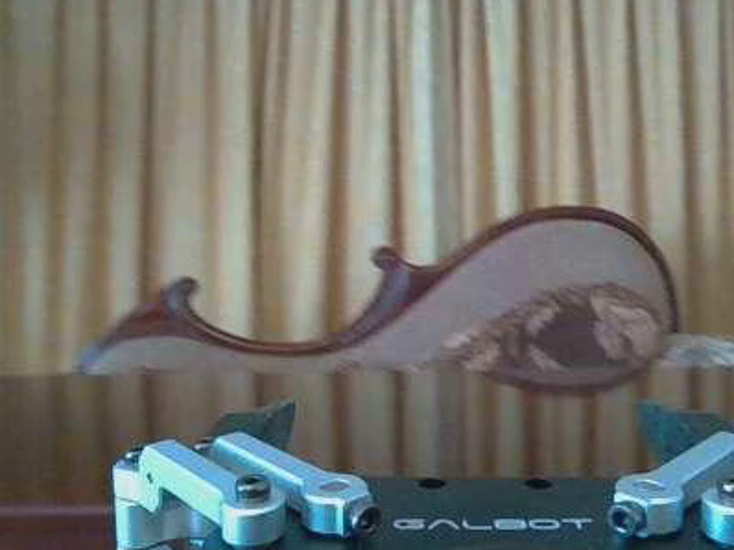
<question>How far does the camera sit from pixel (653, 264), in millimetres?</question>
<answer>Roughly 1923 mm.</answer>
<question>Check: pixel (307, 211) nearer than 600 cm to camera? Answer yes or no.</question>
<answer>Yes.</answer>
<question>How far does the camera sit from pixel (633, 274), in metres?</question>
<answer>Somewhere near 1.891 m.</answer>
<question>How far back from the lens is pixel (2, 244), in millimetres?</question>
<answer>Roughly 2623 mm from the viewpoint.</answer>
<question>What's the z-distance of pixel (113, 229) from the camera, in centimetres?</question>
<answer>I'd estimate 260.5 cm.</answer>
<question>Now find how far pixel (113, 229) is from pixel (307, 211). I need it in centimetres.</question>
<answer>It's about 68.0 cm.</answer>
